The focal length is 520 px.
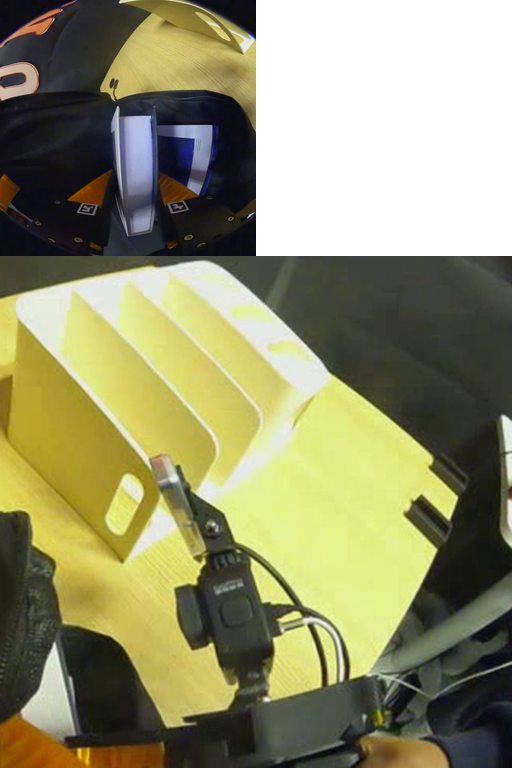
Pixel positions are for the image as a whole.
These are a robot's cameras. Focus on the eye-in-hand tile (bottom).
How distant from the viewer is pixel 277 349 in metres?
0.64

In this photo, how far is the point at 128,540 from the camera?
1.608 feet

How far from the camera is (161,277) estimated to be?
1.964 feet

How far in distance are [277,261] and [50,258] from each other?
556mm

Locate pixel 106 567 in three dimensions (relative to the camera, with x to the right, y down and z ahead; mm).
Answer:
(-149, 63, 492)

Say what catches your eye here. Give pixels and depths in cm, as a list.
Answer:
- cream bookshelf [155, 384]: 48.3 cm

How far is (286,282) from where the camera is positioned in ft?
3.71

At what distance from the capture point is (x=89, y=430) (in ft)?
1.42

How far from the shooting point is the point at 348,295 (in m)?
1.14

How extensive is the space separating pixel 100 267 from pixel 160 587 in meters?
0.60

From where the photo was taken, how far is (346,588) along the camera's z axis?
0.65 m

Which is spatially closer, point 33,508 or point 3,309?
point 33,508

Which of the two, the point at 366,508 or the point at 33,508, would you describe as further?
the point at 366,508

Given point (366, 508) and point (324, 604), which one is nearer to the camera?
point (324, 604)

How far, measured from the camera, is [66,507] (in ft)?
1.68

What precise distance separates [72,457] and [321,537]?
0.35 meters

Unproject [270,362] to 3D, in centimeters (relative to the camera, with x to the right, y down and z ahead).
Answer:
(3.2, -19.8, 60.9)

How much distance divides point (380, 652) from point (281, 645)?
0.504ft
